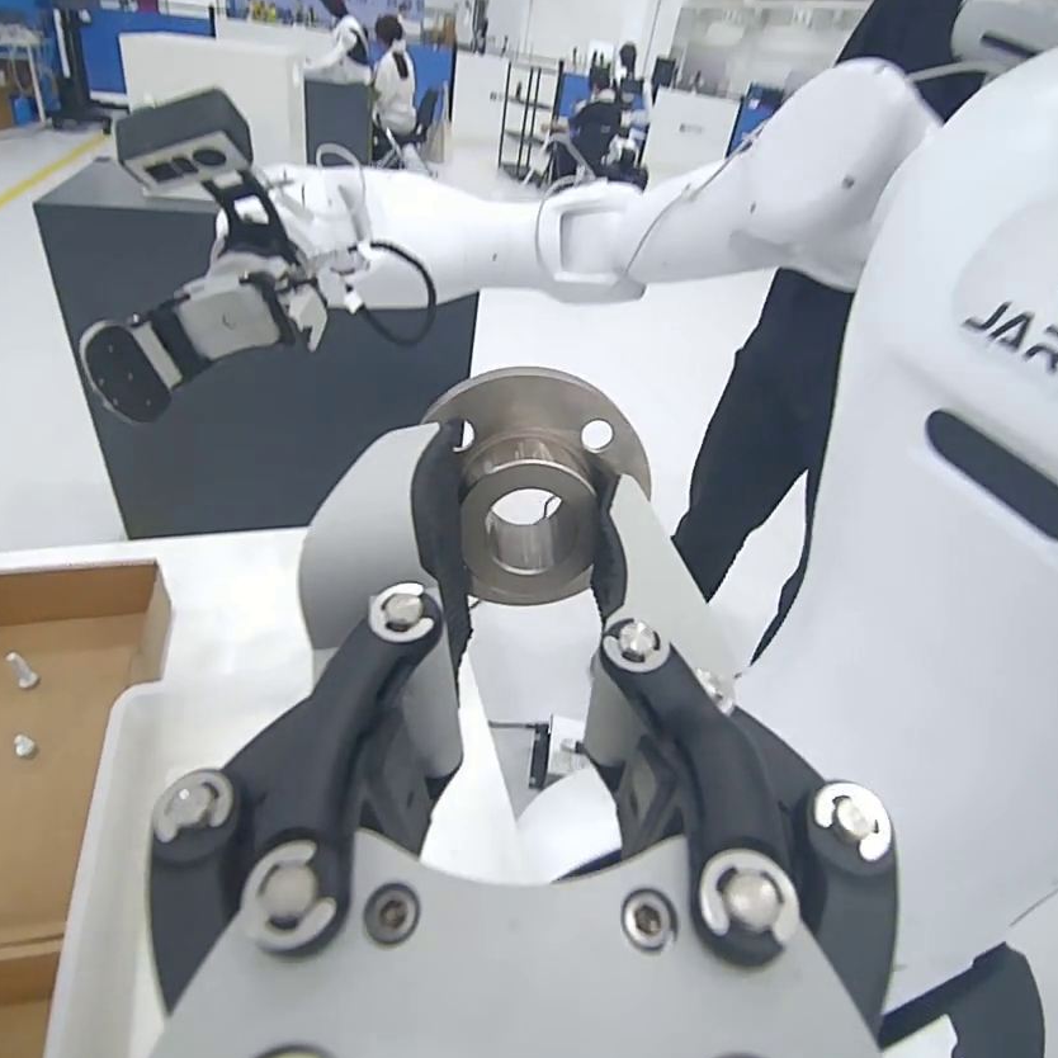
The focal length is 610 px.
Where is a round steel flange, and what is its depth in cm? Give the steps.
Location: (547, 440)
Edge pixels: (515, 368), (578, 591)
Size in pixels = √((578 - 515)² + (591 - 368)²) = 232 px
True size ≈ 5.2 cm
Distance = focal length × true size / size in pixels = 610 × 5.2 / 232 = 13.7 cm
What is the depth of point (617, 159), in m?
5.78
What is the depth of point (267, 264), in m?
0.39
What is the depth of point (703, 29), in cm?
656.7
